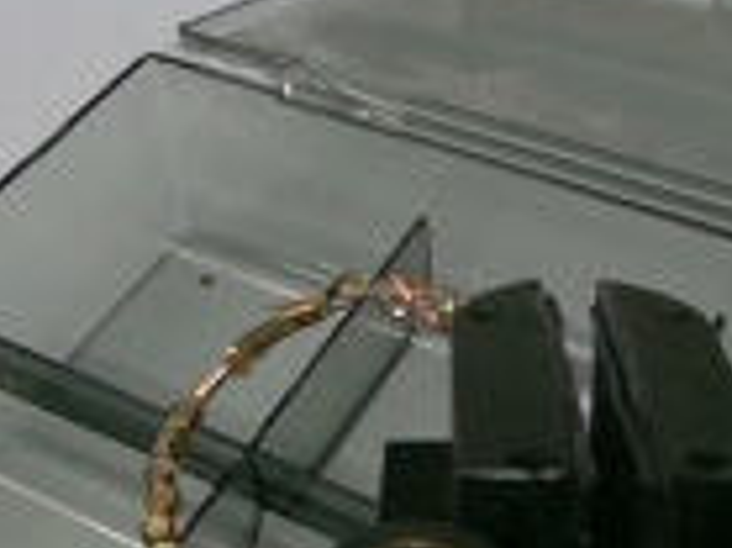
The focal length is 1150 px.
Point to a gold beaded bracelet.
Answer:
(229,466)

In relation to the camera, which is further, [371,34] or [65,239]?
[371,34]

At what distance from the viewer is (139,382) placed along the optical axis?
0.743 feet

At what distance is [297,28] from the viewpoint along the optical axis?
0.820ft

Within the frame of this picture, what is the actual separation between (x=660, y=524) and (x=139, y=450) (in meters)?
0.14

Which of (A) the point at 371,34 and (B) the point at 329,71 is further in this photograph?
(A) the point at 371,34

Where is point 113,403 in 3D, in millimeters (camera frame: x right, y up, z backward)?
(-42, -22, -197)

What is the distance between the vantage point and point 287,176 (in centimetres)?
22.8

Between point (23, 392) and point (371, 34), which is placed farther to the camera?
point (371, 34)

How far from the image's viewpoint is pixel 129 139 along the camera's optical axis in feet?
0.75

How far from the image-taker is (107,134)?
223mm

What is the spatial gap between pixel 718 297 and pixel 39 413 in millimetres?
126

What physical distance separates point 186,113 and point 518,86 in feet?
0.28

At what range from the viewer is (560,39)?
11.21 inches

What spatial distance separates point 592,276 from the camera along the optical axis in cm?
20.4

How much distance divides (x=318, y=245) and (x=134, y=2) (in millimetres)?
122

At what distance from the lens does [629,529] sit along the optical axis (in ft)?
0.26

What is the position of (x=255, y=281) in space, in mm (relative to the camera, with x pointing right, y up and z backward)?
(-22, -2, -241)
